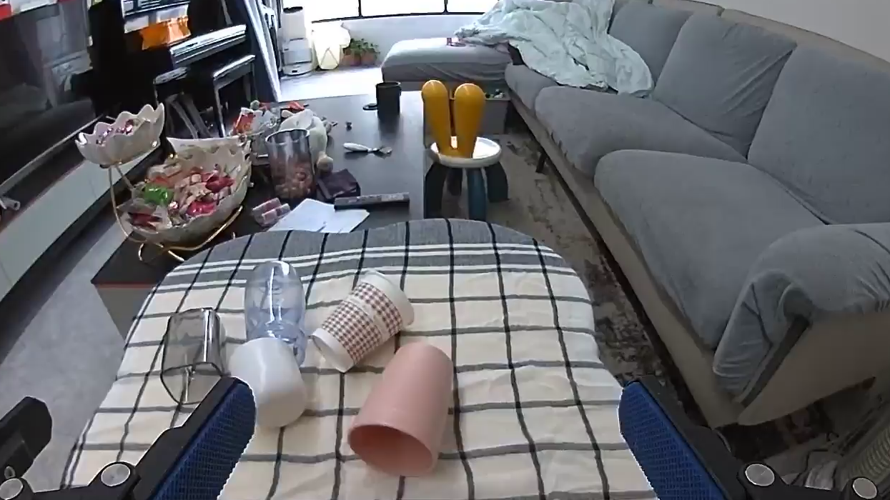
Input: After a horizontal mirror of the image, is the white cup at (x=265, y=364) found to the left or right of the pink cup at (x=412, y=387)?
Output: right
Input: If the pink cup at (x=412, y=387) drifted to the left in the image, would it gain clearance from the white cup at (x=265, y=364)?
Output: no
